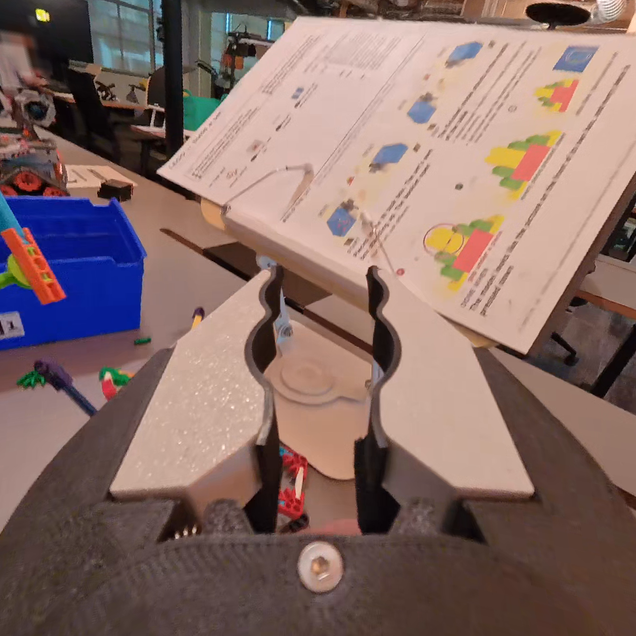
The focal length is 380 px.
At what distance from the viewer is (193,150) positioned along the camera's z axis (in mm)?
445

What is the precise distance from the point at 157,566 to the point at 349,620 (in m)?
0.025

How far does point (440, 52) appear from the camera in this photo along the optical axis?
0.363 meters

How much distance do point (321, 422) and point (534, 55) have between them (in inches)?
15.29

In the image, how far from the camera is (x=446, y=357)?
0.090 meters

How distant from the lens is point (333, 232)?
32.6 centimetres

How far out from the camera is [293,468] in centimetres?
32.6

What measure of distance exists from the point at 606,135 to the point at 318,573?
1.125 feet

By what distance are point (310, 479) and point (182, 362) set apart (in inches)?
10.87

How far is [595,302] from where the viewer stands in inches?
53.94

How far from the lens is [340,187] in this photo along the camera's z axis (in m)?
0.342

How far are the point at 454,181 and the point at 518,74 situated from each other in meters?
0.120

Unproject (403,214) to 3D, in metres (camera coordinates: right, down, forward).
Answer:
(0.070, -0.086, 0.307)

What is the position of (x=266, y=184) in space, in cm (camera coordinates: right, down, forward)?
(-5.2, -13.6, 37.7)

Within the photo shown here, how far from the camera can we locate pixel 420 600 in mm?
47

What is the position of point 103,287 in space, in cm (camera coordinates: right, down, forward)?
(-23.2, -3.4, 41.1)

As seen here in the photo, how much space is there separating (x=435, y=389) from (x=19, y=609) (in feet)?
0.244

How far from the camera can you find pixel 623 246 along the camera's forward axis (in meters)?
3.859
